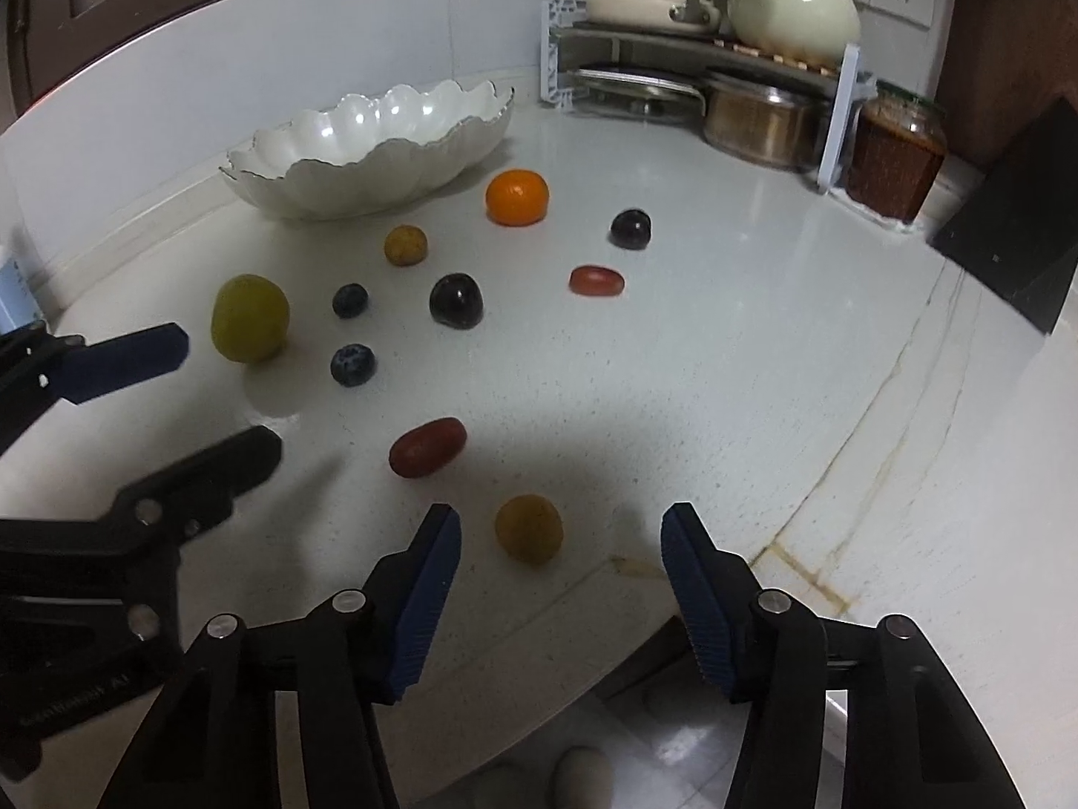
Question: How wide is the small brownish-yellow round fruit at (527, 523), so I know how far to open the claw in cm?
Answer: Around 2.2 centimetres across.

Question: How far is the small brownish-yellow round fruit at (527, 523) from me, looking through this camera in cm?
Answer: I'd say 14.4 centimetres.

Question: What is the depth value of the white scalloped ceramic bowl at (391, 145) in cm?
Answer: It's roughly 25.8 centimetres from the lens.

